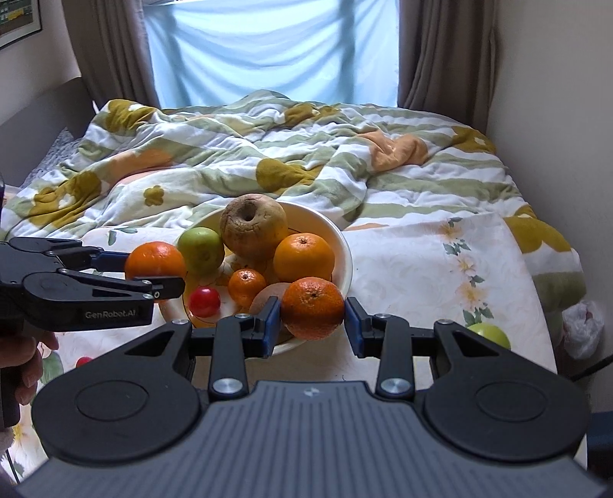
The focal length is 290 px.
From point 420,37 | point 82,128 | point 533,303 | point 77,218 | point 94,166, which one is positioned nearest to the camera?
point 533,303

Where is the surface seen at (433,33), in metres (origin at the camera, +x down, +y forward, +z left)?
(-0.861, 0.898, -0.521)

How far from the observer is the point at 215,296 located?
255 millimetres

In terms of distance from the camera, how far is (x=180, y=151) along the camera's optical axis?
82.7cm

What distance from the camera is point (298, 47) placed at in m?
1.174

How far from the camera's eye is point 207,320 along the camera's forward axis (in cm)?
25.6

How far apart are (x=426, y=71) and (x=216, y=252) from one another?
1.228 meters

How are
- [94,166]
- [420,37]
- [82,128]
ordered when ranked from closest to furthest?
[94,166] < [420,37] < [82,128]

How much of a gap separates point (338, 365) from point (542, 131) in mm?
988

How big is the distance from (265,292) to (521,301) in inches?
10.63

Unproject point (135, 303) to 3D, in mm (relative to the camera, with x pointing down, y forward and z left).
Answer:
(39, 143, 103)

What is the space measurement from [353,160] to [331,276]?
507 mm

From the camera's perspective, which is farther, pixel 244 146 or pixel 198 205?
pixel 244 146

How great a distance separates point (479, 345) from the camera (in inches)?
2.87

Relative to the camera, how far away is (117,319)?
0.433 ft

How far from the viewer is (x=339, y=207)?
598 millimetres

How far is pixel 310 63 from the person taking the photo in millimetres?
1231

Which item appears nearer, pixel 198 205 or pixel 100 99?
pixel 198 205

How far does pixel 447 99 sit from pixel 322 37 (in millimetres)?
664

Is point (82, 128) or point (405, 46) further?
point (82, 128)

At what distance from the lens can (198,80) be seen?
4.262 ft

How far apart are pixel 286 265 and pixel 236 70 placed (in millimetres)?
1388

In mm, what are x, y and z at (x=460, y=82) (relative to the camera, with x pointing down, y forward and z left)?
(-713, 1049, -696)
